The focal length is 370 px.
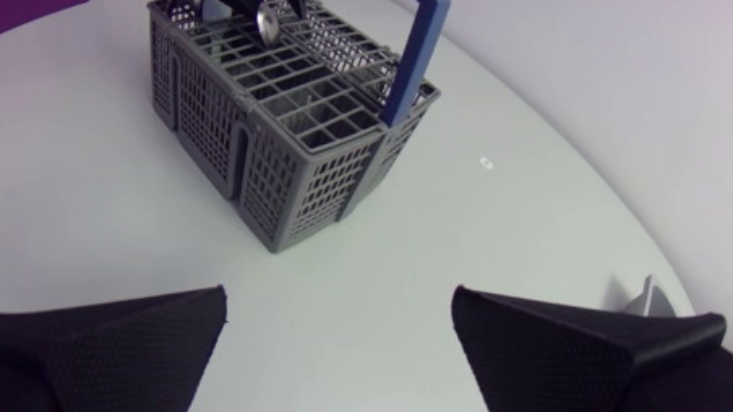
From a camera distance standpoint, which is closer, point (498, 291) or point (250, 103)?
point (250, 103)

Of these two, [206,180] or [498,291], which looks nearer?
[206,180]

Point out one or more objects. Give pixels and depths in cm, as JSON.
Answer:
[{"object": "basket", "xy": [279, 109], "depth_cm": 22.0}]

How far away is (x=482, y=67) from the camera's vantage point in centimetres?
65.7

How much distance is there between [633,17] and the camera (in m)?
0.435

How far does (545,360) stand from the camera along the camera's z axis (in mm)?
61

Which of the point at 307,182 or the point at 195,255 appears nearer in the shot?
the point at 307,182

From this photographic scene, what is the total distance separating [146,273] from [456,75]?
550mm

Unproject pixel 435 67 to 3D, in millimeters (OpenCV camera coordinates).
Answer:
(117, -231, 580)

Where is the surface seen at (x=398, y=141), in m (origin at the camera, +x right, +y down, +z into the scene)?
(0.026, -0.051, 0.293)

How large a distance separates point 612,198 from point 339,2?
62.2cm

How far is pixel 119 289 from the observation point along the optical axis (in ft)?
0.716

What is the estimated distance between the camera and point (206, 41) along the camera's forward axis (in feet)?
0.778

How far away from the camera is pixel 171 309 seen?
67 millimetres

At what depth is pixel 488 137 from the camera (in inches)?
19.91

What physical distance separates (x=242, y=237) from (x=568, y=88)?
611 mm

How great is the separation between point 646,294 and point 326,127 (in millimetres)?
431

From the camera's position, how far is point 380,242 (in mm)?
329
